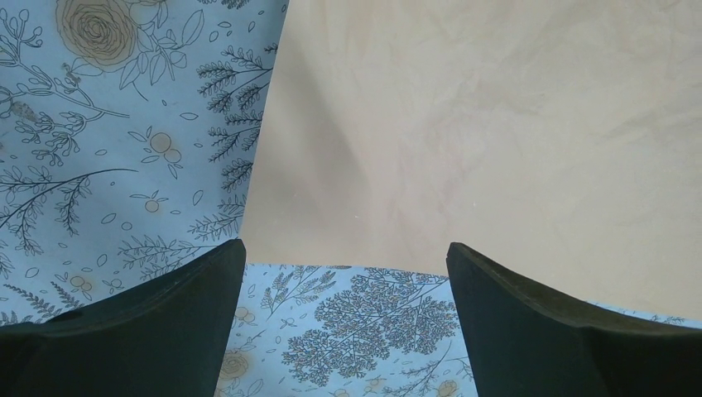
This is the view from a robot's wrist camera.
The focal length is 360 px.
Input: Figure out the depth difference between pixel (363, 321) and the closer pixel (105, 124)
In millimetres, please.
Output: 72 mm
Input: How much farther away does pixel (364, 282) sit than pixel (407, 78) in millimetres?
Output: 50 mm
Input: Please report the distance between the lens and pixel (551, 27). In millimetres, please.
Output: 212 mm
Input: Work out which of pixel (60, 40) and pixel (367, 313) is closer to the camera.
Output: Pixel (60, 40)
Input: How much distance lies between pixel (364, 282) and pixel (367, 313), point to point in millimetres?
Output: 29 mm
